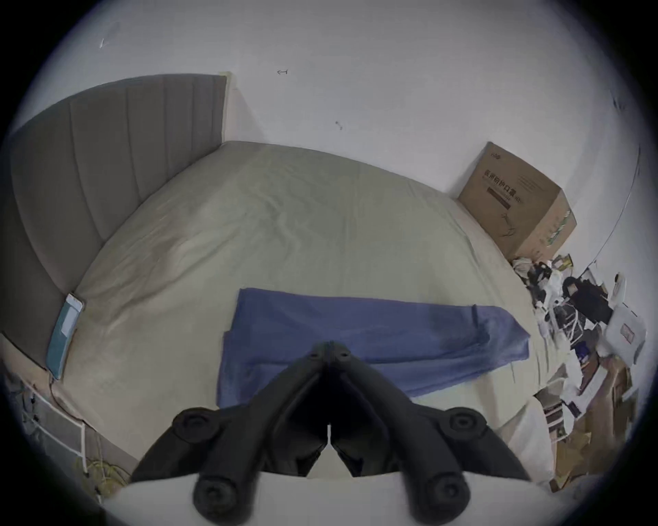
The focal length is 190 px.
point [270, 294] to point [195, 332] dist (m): 0.125
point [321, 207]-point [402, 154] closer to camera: point [321, 207]
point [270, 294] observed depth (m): 0.288
